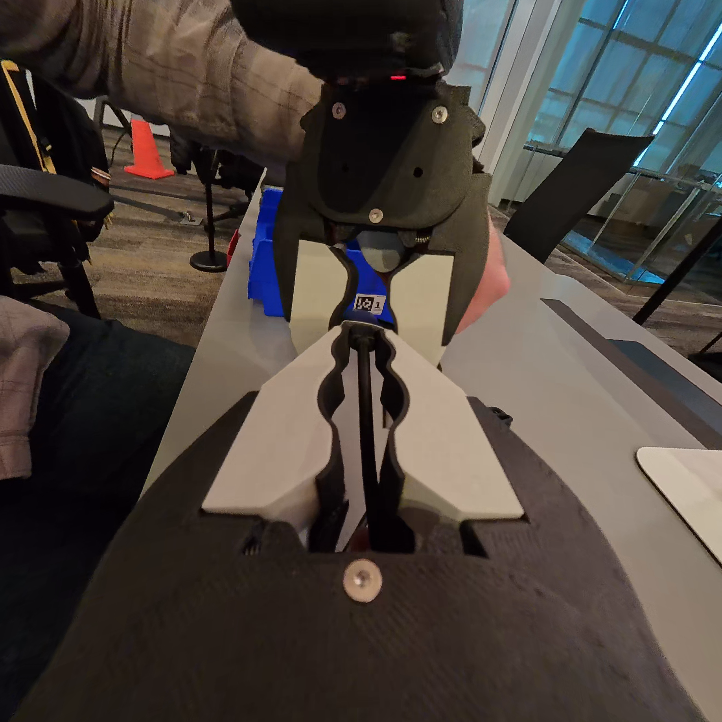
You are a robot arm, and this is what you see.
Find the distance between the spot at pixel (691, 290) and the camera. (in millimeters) 3375
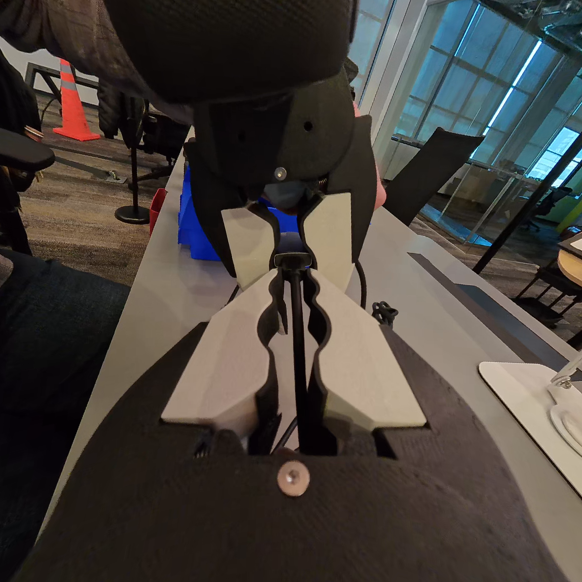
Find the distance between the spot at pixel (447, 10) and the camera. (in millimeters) 4005
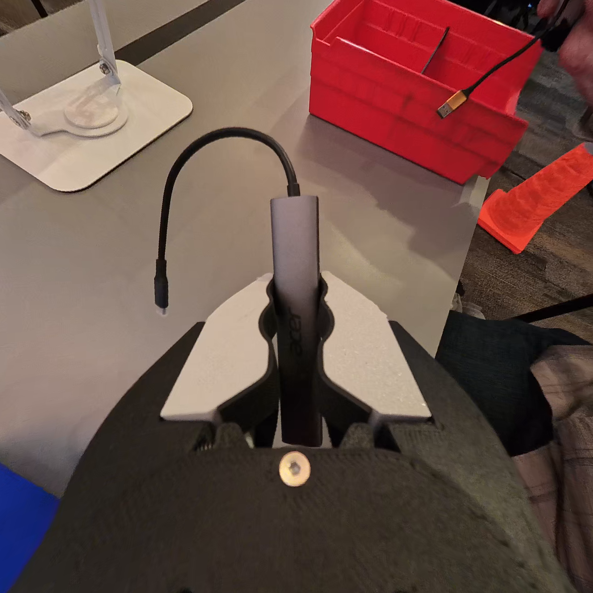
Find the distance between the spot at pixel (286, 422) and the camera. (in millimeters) 122
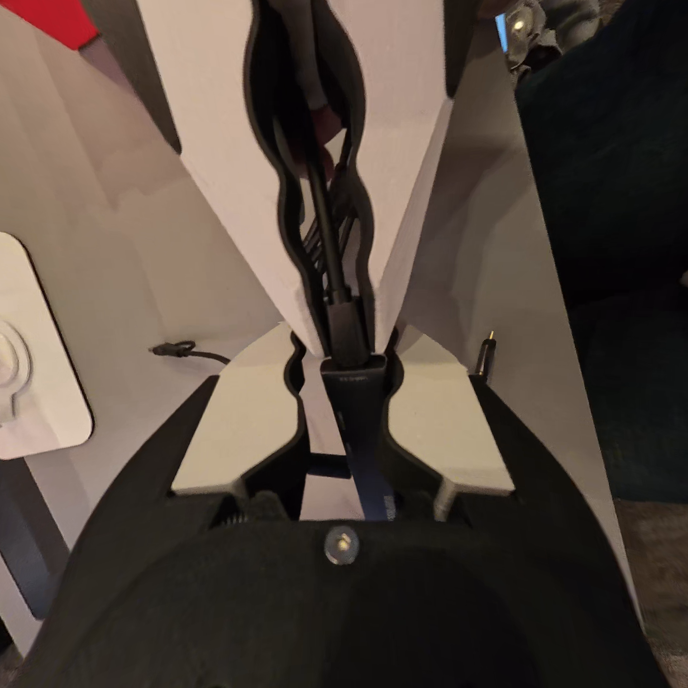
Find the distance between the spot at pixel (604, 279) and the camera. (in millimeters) 268
